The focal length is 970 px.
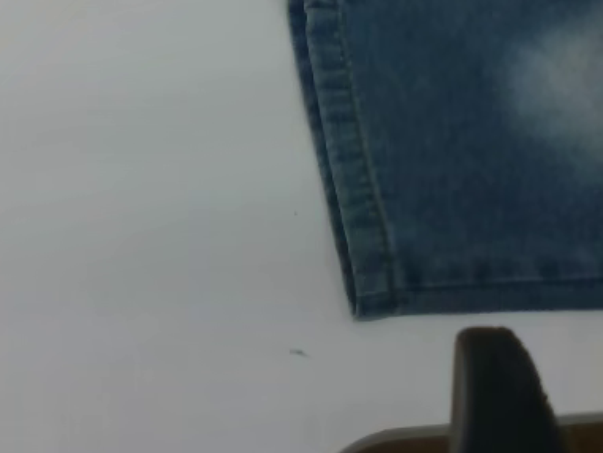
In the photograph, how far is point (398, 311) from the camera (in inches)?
15.13

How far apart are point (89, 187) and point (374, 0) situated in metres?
0.15

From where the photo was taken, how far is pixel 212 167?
0.40m

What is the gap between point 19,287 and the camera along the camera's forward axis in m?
0.39

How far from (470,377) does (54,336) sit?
11.50 inches

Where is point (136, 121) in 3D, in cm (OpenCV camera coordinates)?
(-6.9, -4.4, 40.3)

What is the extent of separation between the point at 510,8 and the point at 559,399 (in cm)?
16.5

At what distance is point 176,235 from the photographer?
39.3 cm

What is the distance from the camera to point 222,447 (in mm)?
369

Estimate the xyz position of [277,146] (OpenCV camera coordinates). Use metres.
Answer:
(-0.010, -0.034, 0.406)

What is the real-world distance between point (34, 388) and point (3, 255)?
5.4cm

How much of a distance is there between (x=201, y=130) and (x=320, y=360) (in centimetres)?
10.7

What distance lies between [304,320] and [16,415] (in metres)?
0.11

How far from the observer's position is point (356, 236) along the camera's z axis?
1.284ft

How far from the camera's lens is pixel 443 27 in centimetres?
41.4

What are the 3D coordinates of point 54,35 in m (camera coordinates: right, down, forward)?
(-0.105, -0.082, 0.412)

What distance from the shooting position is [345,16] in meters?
0.41

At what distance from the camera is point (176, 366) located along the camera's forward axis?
378 millimetres
